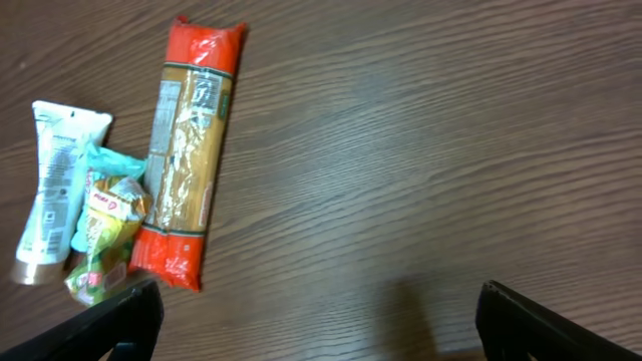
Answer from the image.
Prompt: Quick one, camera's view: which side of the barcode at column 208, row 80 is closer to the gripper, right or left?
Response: right

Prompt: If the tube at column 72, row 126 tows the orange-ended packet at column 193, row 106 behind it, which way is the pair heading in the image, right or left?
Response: left

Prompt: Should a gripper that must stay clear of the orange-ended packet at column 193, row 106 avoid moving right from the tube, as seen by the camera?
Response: yes

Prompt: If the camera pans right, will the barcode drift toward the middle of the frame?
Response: no

